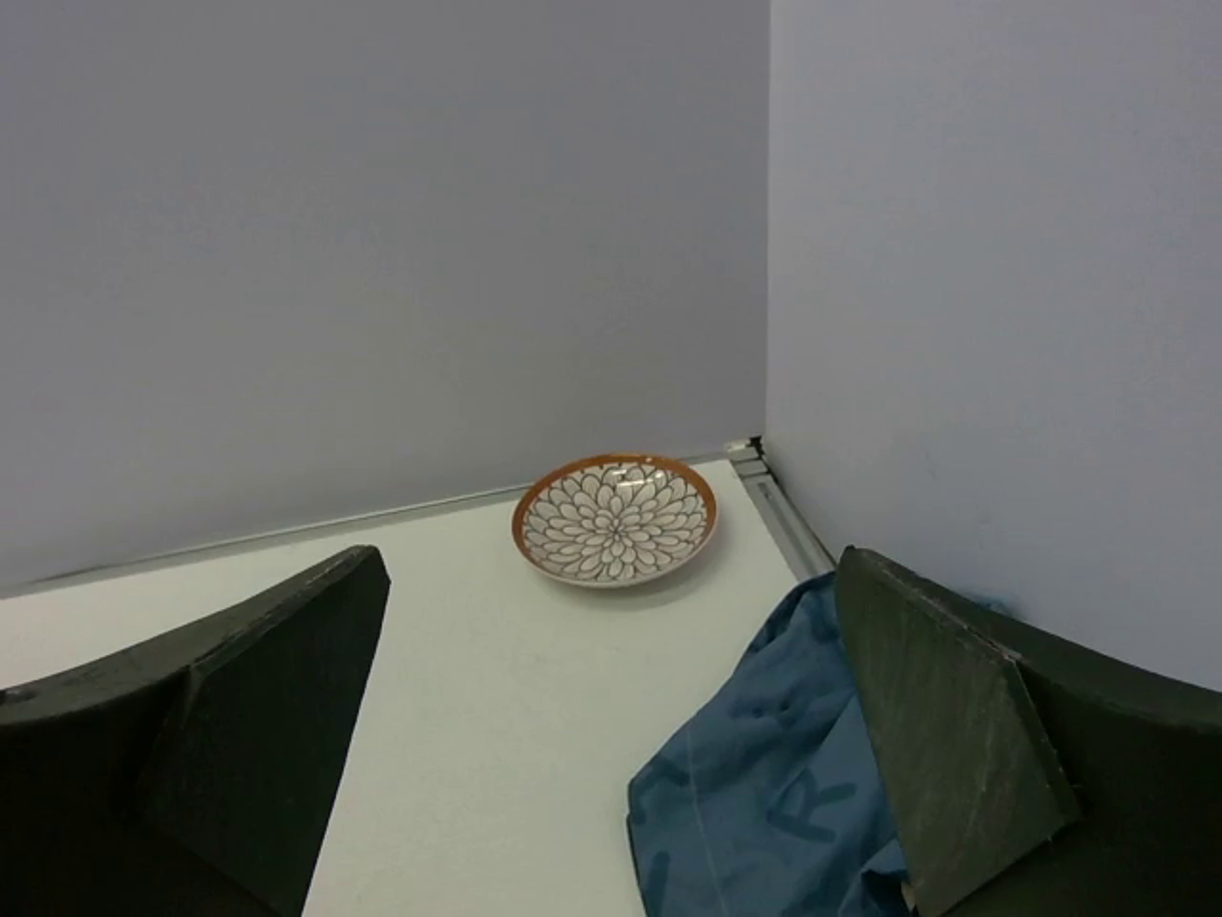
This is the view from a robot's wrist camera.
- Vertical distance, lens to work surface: 48.8 cm
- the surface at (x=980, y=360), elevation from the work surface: 26.1 cm
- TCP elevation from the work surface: 39.0 cm
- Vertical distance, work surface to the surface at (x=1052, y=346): 29.5 cm
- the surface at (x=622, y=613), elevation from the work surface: 0.0 cm
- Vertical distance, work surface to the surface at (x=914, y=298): 27.4 cm
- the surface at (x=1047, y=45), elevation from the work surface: 43.6 cm
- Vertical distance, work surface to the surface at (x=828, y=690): 2.5 cm
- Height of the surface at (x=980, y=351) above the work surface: 26.7 cm
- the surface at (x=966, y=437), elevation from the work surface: 20.7 cm
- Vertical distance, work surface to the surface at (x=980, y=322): 28.4 cm
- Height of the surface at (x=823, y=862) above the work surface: 0.0 cm
